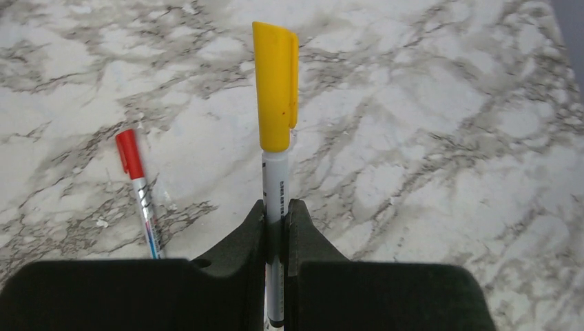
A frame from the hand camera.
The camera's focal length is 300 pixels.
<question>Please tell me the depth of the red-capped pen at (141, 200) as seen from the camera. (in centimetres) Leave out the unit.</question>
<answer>24.5</answer>
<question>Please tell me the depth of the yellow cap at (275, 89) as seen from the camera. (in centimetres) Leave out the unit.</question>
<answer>9.6</answer>
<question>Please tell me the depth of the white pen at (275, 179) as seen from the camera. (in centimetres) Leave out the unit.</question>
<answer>11.1</answer>
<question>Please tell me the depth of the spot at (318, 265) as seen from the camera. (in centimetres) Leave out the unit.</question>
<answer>3.5</answer>
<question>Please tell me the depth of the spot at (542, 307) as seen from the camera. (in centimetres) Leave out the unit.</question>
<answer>39.0</answer>
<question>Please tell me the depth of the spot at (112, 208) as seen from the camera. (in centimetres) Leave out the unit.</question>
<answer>24.5</answer>
